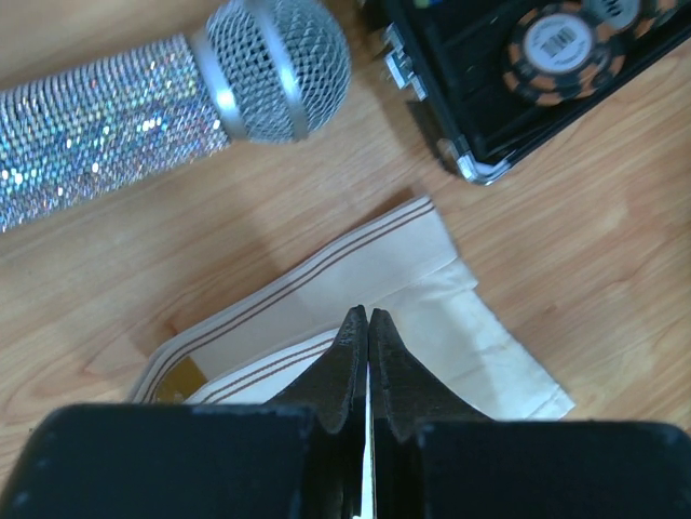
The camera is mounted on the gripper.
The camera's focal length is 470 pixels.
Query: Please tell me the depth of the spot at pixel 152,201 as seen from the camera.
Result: 195 mm, roughly.
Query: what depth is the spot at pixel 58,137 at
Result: It's about 144 mm away.
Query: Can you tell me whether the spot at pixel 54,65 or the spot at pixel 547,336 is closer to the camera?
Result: I'd say the spot at pixel 54,65.
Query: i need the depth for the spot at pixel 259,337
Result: 225 mm.
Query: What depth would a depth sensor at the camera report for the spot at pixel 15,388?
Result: I'd estimate 204 mm.
